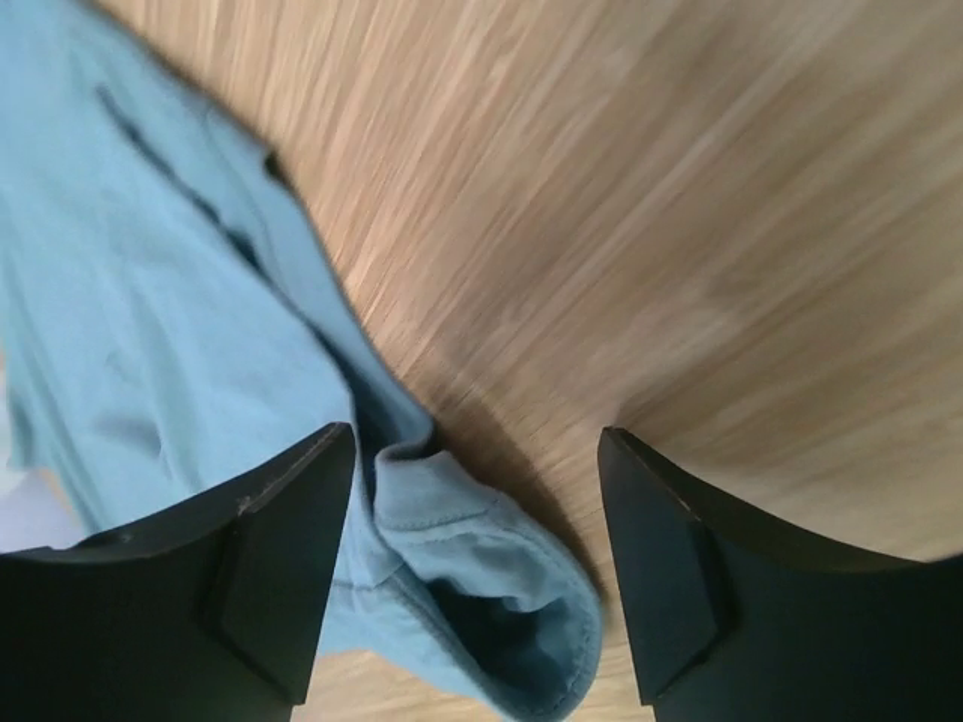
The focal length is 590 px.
if the hand moves 0.04 m straight ahead, does it still fall short of the blue fabric at (182, 334)
Answer yes or no. Answer: yes
The gripper needs to line up with the blue fabric at (182, 334); what side-to-side move does that take (m)? Reply in plain English. Answer: Estimate: 0.127 m to the left.
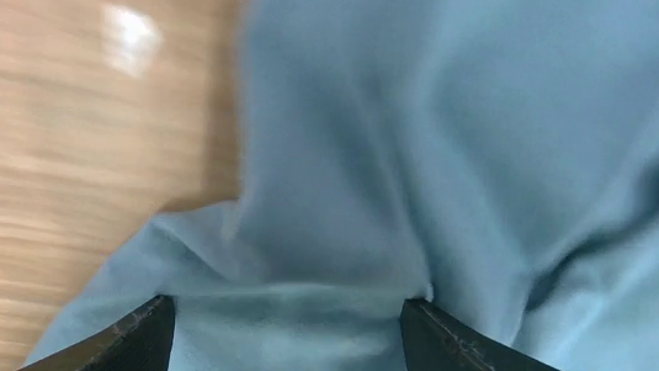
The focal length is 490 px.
if the hand moves 0.01 m straight ahead, does it still fall short of the blue fabric at (467, 120)
Answer yes or no. Answer: yes
The gripper needs to line up with the blue fabric at (467, 120); what side-to-side move does that take (m)? Reply in plain English. Answer: Estimate: 0.048 m to the right.
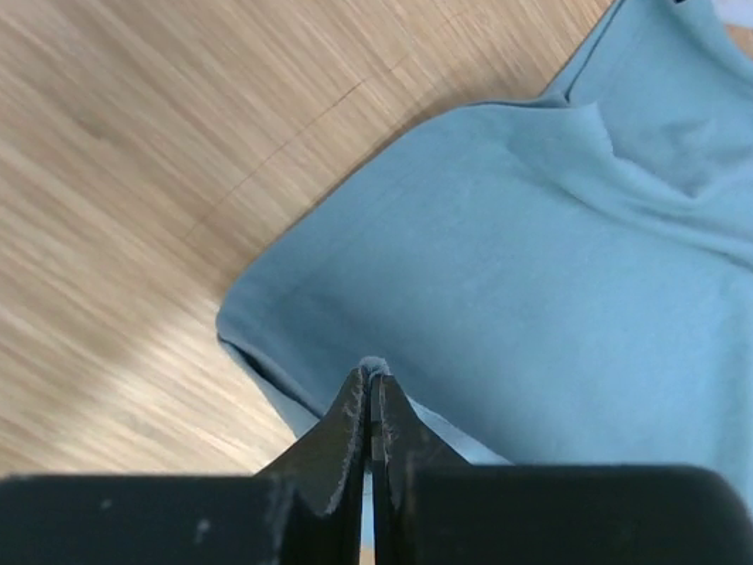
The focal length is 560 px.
if the hand moves 0.07 m straight ahead, does it still fall short of the teal cloth at (589, 271)
Answer yes or no. Answer: yes
The gripper needs to line up with the teal cloth at (589, 271); what side-to-side move does that take (m)? Reply in plain English. Answer: Estimate: 0.122 m to the right.
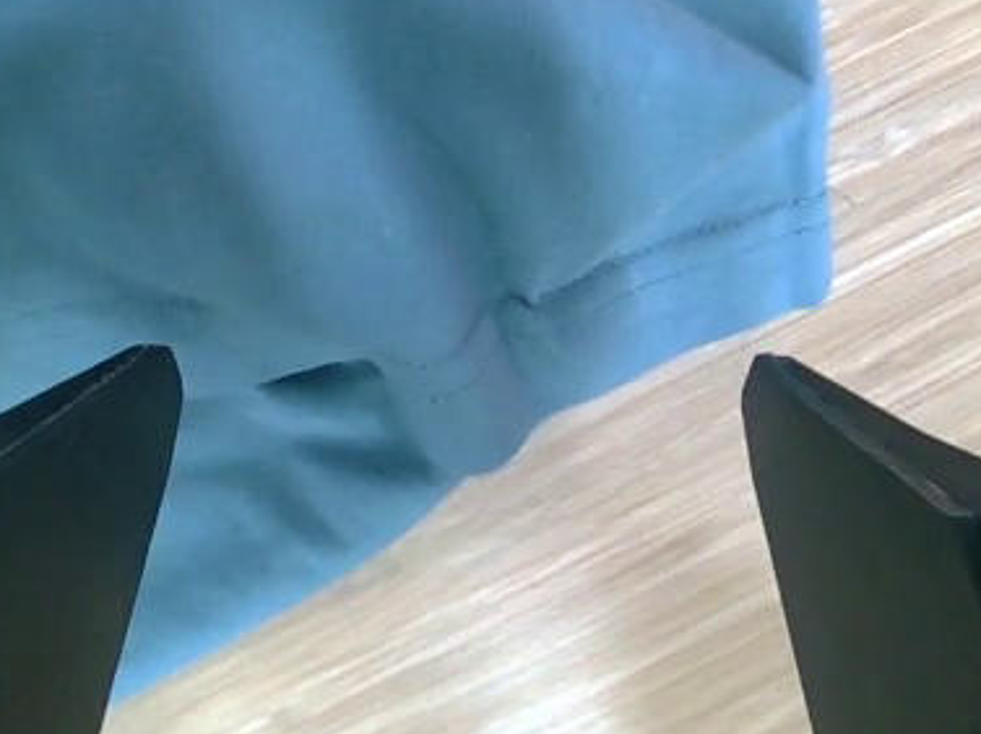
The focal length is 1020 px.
if the hand moves 0.01 m straight ahead, does it still fall short of the blue fabric at (79, 29)
Answer yes or no. Answer: yes
The gripper needs to line up with the blue fabric at (79, 29); what side-to-side move does that take (m)? Reply in plain English. Answer: Estimate: 0.048 m to the left.
